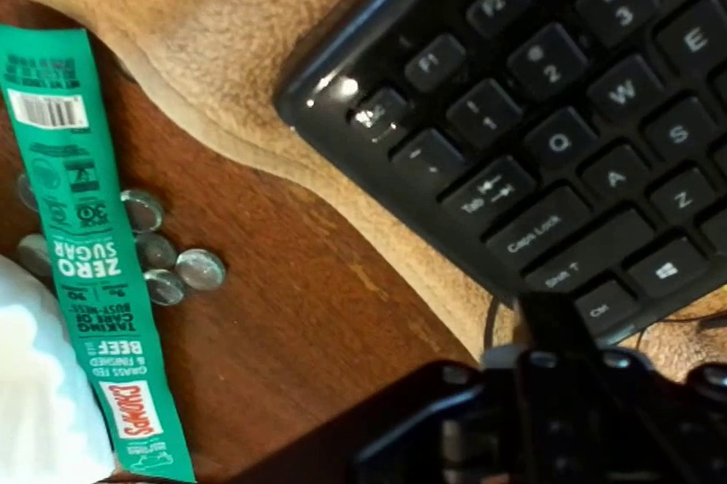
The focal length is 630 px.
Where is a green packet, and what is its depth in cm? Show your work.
Pixel: (89, 258)
Opposite edges: (50, 264), (135, 239)
Size in the image = sqrt((135 - 50)^2 + (264 - 239)^2) = 89 px
Actual size: about 3.2 cm
Depth = focal length * actual size / size in the image = 630 * 3.2 / 89 = 22.7 cm
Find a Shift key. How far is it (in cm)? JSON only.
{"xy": [589, 249], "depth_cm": 18.2}
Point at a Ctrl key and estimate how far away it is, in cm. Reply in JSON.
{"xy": [601, 306], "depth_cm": 19.7}
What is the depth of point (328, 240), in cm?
24.5
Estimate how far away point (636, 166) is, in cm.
16.4
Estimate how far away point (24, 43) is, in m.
0.18
